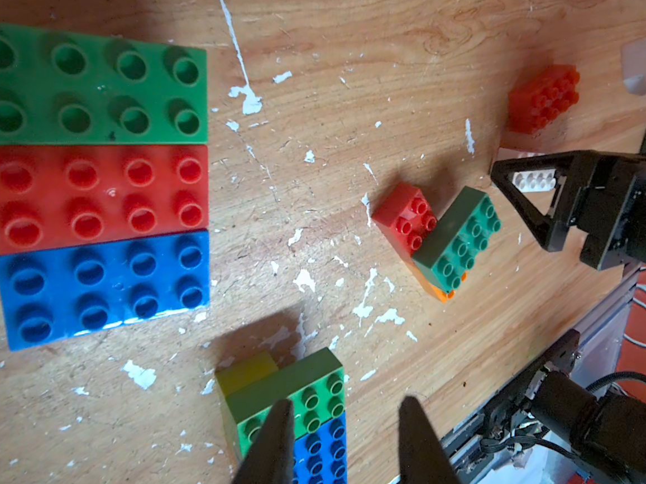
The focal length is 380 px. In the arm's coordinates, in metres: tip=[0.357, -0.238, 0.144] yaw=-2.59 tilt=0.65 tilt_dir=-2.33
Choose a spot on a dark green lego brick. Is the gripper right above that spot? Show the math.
Dark green lego brick: pixel (58, 88)
Where the gripper would land: (202, 247)
Offset right in the picture ~ -0.045 m
Offset up in the picture ~ 0.074 m
Picture right, in the arm's axes = (cos(yaw), sin(yaw)) = (cos(-2.59), sin(-2.59)) = (-0.852, -0.524)
Picture up, in the arm's axes = (-sin(yaw), cos(yaw)) = (0.524, -0.852)
Move = offset right * picture right + offset up * picture up = -0.045 * (-0.852, -0.524) + 0.074 * (0.524, -0.852) = (0.077, -0.039) m
Target = tip + move = (0.357, -0.238) + (0.077, -0.039) = (0.434, -0.277) m
Distance to move = sqrt(0.077**2 + (-0.039)**2) = 0.086 m
Lined up (within 0.02 m)? 0.086 >= 0.02, so no
